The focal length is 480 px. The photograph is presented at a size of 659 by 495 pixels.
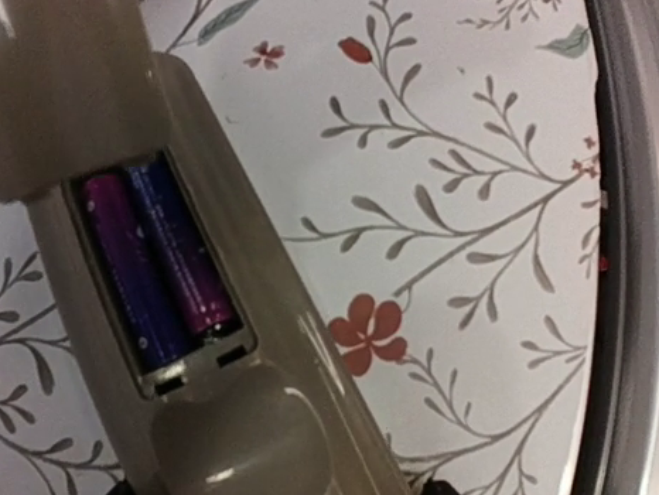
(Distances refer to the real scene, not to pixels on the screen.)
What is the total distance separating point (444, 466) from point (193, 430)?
0.057m

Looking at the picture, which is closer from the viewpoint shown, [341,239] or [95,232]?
[95,232]

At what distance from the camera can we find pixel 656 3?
156mm

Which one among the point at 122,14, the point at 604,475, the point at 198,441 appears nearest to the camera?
the point at 122,14

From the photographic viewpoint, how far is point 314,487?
3.03 inches

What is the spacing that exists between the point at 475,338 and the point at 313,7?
105 millimetres

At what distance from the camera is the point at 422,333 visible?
0.355 feet

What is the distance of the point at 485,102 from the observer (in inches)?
5.09

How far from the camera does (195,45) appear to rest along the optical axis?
0.419ft

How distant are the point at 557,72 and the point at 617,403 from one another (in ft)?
0.326

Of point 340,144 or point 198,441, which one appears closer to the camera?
point 198,441

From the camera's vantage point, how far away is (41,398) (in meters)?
0.095

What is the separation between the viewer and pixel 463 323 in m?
0.110

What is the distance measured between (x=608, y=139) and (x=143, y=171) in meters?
0.131

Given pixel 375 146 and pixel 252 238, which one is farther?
pixel 375 146

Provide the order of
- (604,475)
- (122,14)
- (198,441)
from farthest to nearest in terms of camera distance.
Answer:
(604,475), (198,441), (122,14)

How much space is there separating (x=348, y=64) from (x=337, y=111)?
0.017 m

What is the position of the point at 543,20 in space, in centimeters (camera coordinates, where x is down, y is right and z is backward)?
(-7.7, 7.5, -14.3)

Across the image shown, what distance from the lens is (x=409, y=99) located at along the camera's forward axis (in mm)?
127

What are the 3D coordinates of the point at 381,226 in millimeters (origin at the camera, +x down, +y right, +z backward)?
(-5, 12, -115)

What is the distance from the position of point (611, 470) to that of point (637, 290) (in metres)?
0.049

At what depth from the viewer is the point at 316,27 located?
0.133 meters

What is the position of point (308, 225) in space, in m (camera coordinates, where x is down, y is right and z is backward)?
(-0.005, -0.005, -0.114)
